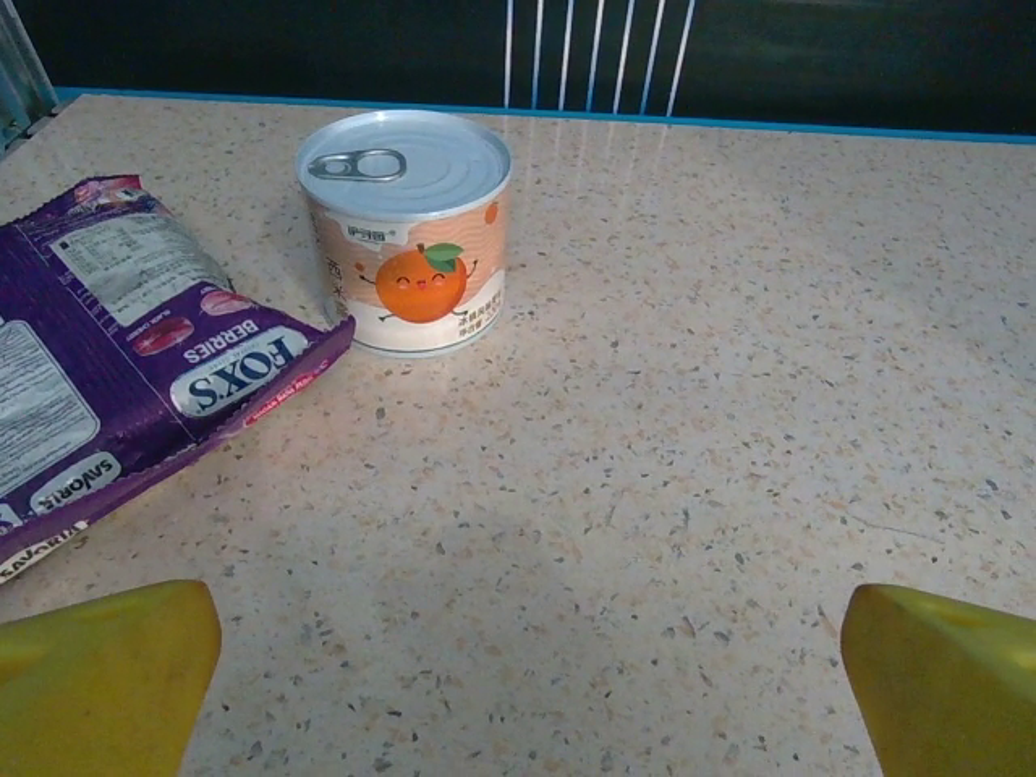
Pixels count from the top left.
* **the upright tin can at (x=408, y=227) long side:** 9cm.
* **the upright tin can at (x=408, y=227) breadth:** 7cm.
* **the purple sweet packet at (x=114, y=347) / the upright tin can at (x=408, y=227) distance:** 10cm.
